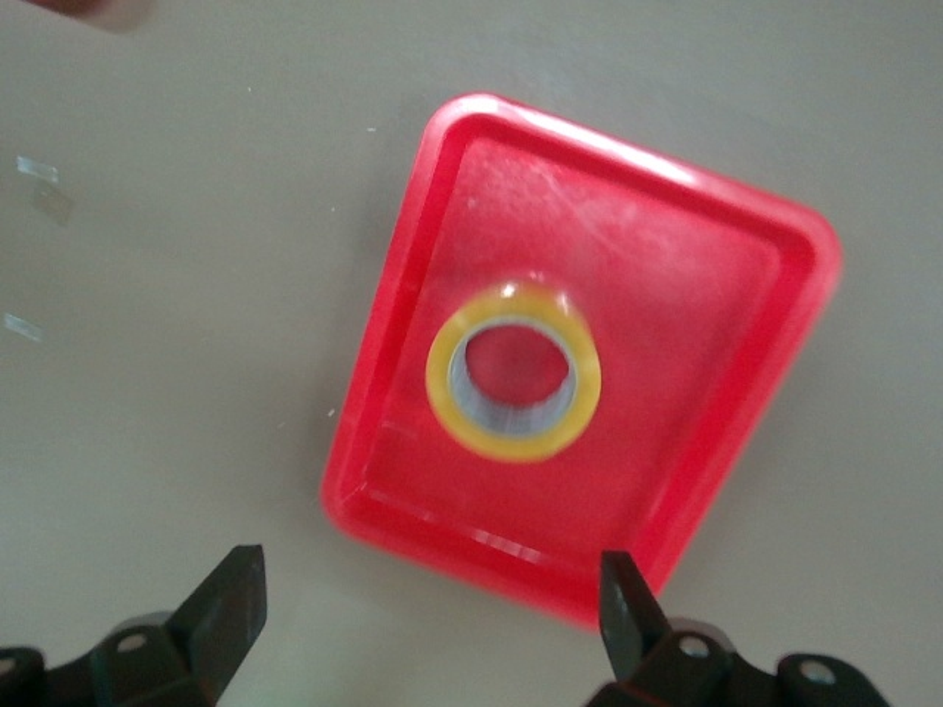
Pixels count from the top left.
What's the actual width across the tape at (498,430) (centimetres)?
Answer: That'd be about 11.3 cm.
